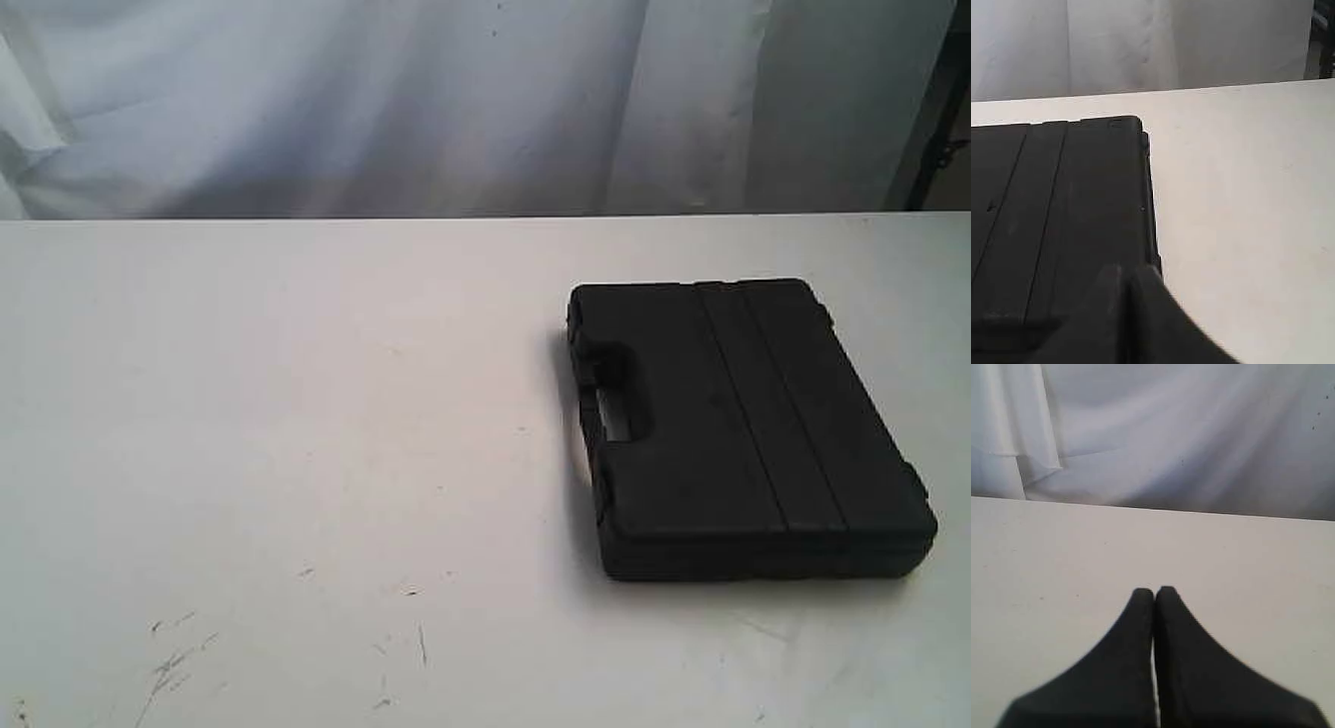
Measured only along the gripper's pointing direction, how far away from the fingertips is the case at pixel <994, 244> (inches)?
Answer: The case at pixel <994, 244>: 8.0in.
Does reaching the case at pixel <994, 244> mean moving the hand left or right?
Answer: Should be left.
